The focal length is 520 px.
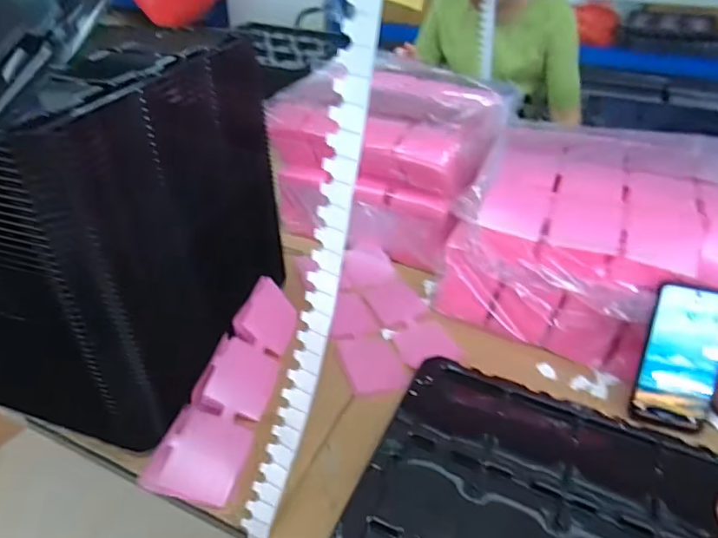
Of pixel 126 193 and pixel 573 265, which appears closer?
pixel 126 193

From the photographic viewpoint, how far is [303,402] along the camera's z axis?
0.485 meters

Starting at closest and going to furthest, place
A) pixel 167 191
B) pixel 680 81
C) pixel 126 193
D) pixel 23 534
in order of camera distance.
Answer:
pixel 126 193 < pixel 167 191 < pixel 23 534 < pixel 680 81

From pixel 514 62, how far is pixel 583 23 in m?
0.906

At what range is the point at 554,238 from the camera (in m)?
0.600

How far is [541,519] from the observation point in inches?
19.69

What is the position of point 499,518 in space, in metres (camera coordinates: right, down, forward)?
(0.135, 0.240, 0.501)

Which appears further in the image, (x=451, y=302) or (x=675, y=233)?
(x=451, y=302)

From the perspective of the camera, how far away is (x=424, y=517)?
1.643 feet

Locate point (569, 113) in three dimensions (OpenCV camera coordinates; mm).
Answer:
(566, -418, 1400)

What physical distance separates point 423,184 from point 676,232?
1.080 ft

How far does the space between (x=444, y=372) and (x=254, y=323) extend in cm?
25.1

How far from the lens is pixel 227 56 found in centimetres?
56.1

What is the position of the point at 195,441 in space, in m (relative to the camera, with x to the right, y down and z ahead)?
(-0.176, 0.185, 0.561)

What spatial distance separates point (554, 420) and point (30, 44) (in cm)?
58.5

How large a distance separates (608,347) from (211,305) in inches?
19.92

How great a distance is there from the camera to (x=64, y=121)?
391 millimetres

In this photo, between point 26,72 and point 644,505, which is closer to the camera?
point 26,72

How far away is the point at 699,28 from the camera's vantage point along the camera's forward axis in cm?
191.5

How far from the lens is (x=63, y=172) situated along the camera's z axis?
0.403m

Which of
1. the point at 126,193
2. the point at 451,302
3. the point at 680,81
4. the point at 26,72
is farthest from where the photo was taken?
the point at 680,81

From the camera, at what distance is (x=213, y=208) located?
60.0cm

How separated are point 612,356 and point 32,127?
2.224 feet
